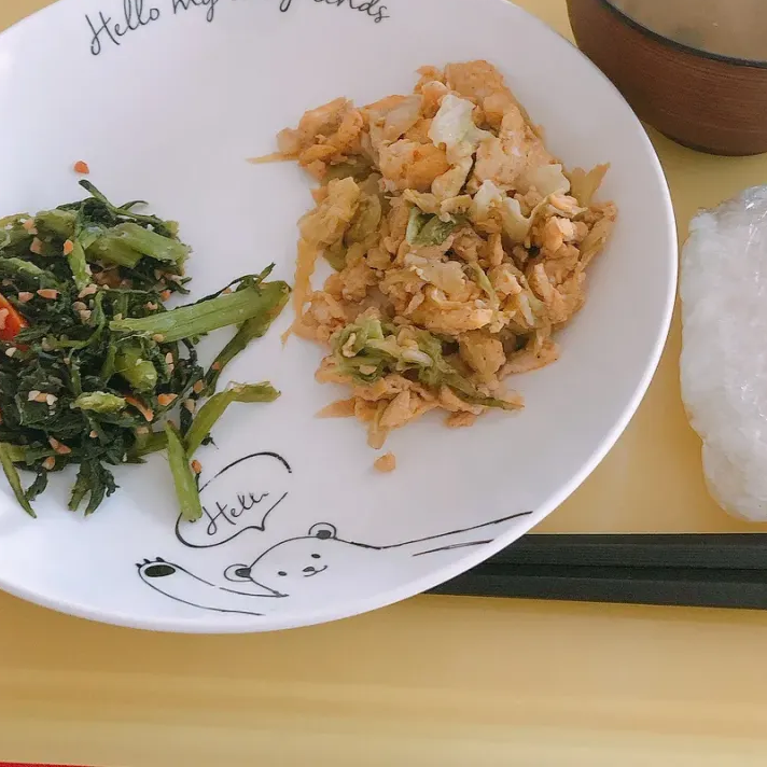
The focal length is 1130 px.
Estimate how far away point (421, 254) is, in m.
0.32
